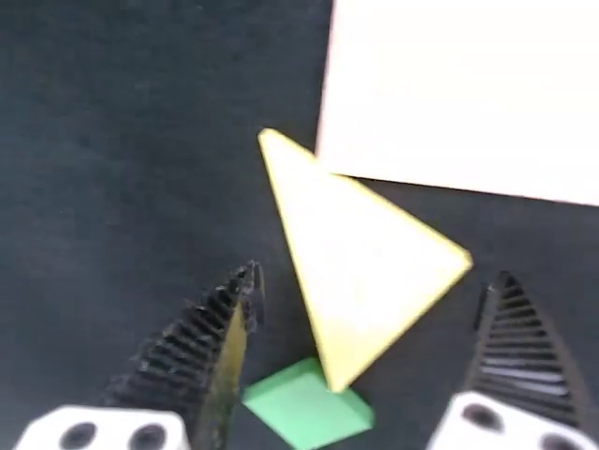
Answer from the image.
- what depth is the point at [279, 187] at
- The point at [279, 187] sits about 0.128 meters away.
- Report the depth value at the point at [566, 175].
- Roughly 0.118 meters from the viewpoint.
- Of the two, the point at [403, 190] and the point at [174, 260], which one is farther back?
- The point at [174, 260], I'd say.
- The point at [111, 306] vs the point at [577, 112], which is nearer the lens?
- The point at [577, 112].
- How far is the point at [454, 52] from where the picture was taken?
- 0.108 meters or so.
